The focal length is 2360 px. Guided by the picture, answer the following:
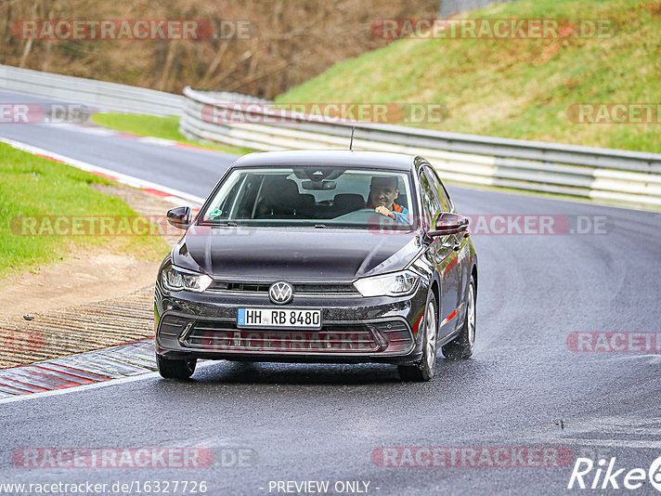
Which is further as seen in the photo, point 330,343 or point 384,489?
point 330,343

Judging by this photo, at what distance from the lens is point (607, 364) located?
1934 cm

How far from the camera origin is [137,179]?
141 ft

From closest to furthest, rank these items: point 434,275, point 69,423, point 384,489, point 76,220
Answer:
1. point 384,489
2. point 69,423
3. point 434,275
4. point 76,220

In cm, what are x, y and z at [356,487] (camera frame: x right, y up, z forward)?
(13, -118, 1163)

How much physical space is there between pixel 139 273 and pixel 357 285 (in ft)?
39.0

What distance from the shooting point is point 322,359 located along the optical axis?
1592 cm

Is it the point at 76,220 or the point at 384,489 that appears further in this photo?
the point at 76,220

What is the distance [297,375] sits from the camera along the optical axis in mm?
17577

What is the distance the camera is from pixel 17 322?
69.4 ft

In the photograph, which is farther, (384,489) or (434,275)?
(434,275)

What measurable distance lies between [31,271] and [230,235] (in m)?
8.99

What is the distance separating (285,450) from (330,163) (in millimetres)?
6024

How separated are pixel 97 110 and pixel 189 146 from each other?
1791 cm

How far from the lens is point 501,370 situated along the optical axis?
1871cm

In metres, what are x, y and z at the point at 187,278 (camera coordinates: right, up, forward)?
(-0.98, -0.21, 16.28)

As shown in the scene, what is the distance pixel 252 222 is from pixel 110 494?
681 cm

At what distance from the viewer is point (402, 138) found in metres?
54.4

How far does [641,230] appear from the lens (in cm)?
3902

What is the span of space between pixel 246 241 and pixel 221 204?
1.70 m

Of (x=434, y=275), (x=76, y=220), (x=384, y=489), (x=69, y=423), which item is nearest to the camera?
(x=384, y=489)

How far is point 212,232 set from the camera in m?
17.6

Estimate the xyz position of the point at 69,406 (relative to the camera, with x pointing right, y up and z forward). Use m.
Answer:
(-1.70, -1.03, 15.32)
